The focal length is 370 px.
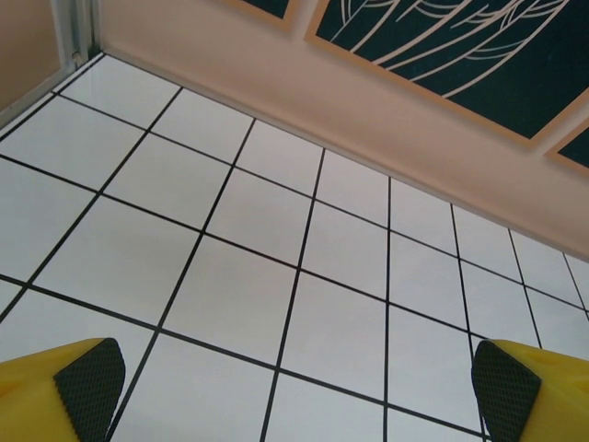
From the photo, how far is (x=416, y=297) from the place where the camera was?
0.393 metres

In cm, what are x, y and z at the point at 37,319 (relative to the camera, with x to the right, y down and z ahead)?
(-18.2, 6.8, 25.7)

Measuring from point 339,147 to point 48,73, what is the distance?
0.360m

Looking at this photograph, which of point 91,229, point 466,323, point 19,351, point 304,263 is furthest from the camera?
point 466,323

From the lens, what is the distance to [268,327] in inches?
12.38

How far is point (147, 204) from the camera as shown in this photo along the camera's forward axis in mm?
345

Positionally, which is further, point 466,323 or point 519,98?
point 519,98

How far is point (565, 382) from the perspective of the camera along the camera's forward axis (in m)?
0.068

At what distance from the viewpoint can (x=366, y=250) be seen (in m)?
0.409

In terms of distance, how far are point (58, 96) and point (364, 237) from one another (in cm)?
36.9

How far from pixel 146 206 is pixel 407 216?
1.022ft

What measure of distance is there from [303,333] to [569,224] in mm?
484

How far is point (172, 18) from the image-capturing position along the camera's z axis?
443 millimetres

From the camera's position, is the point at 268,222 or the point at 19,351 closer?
the point at 19,351

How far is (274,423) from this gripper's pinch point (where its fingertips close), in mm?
212

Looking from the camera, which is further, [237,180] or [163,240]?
[237,180]

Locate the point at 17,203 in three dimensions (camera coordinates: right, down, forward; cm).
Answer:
(-23.0, -1.6, 30.1)

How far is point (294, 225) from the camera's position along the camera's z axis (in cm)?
39.4

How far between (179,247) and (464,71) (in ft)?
1.238

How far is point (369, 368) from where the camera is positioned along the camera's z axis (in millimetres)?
324

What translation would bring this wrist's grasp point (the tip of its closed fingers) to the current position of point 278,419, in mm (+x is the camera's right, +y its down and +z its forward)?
(-12, 114, 180)

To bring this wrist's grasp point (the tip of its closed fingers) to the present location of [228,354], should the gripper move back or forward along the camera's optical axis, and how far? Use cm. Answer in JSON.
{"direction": "forward", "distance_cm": 19.6}

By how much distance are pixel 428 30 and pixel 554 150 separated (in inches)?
9.42

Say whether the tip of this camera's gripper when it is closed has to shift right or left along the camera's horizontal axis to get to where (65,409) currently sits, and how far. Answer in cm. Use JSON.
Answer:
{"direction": "left", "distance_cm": 4.7}

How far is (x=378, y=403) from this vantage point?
1.010 feet

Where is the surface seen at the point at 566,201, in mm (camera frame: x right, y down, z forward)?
(400, -32, 527)

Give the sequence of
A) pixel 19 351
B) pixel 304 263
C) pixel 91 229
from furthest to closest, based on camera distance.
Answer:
pixel 304 263, pixel 91 229, pixel 19 351
